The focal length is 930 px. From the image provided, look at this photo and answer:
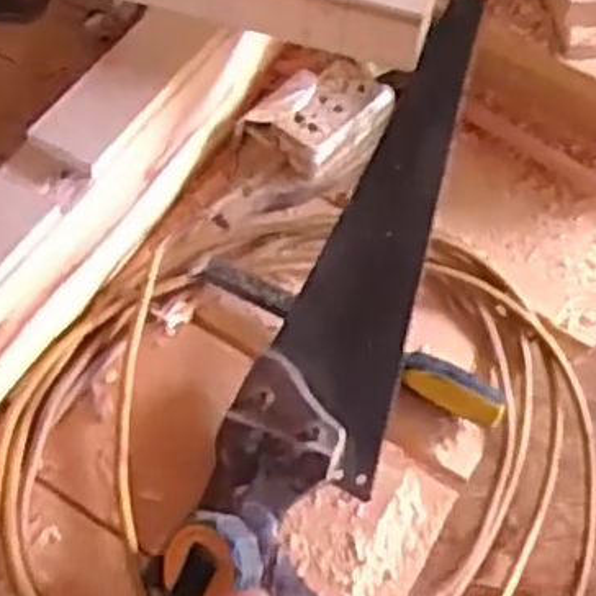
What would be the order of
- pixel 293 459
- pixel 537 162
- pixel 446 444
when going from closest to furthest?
1. pixel 293 459
2. pixel 446 444
3. pixel 537 162

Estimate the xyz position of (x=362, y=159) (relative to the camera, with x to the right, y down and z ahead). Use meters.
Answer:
(0.056, -0.120, 0.797)

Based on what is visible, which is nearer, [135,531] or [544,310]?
[135,531]

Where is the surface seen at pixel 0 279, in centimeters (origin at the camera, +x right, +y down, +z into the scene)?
(-18.3, -1.3, 57.8)

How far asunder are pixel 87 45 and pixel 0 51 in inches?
2.68

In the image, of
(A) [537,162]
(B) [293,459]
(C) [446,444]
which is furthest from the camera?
(A) [537,162]

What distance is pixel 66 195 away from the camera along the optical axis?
2.037 ft

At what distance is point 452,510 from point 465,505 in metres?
0.010

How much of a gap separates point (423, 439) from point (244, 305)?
0.562 ft

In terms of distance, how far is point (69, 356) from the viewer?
69.7 cm

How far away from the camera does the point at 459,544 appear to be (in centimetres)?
67.7

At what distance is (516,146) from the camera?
834 millimetres

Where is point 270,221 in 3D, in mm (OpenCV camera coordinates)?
(-22, -64, 770)

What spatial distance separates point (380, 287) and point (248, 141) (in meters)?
0.175

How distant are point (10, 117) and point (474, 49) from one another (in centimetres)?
39.6

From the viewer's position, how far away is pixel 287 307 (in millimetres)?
713

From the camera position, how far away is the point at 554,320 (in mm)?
764

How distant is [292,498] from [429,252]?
23.3cm

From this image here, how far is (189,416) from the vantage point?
699 millimetres

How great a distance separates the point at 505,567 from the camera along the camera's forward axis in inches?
59.31

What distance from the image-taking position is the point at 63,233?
62.0 cm
